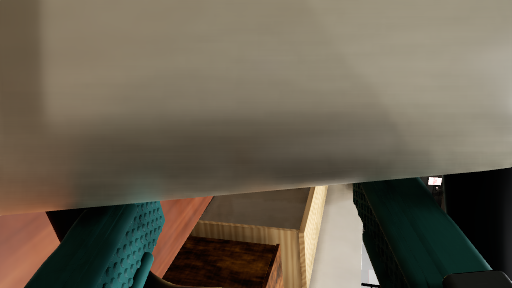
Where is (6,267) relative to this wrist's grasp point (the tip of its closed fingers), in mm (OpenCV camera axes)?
(-140, 54, 54)

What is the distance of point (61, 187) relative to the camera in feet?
0.26

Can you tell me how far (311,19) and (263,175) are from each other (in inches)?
1.42

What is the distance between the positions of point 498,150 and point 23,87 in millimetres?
78

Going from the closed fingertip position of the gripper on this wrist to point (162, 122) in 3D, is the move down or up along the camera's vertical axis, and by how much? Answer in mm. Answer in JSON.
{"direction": "up", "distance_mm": 20}

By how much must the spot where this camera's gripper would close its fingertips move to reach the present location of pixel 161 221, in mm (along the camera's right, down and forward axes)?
(-39, 16, 1)

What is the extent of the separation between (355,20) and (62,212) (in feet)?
0.41

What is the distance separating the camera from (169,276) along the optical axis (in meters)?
1.56

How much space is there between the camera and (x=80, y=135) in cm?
6.3

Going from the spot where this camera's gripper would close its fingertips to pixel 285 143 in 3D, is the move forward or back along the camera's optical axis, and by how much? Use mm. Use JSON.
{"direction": "back", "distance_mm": 91}

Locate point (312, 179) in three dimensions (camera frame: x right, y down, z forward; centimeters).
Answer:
(1.2, 0.7, 7.7)

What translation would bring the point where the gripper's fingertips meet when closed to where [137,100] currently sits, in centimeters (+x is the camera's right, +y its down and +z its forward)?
(-1.7, -2.3, -9.7)

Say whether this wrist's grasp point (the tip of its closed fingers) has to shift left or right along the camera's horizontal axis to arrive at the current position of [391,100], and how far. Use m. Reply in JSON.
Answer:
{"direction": "right", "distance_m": 0.021}

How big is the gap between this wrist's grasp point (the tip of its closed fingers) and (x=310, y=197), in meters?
1.84

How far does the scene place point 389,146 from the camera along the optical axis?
0.06 meters

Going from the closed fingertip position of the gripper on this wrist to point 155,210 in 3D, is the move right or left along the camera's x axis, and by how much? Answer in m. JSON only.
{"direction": "left", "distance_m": 0.040}

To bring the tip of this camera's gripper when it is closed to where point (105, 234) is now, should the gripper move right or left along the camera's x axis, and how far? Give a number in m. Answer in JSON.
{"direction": "left", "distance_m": 0.044}

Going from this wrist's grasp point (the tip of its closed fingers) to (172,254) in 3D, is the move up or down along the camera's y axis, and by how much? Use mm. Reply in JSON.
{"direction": "down", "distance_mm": 102}

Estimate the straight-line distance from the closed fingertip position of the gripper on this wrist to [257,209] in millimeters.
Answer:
2468

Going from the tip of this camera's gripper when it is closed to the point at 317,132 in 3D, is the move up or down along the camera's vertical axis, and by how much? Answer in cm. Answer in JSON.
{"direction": "up", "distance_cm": 1.8}
